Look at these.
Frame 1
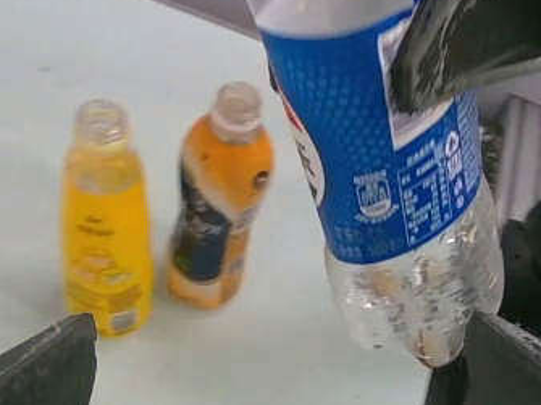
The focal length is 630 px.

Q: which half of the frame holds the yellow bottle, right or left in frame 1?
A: Left
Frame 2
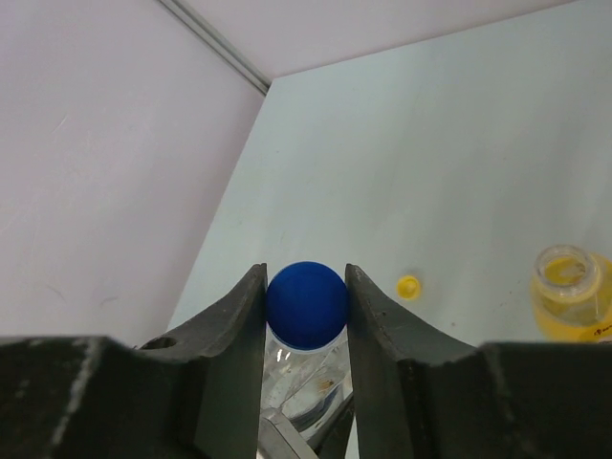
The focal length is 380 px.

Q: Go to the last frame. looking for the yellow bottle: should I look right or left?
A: Right
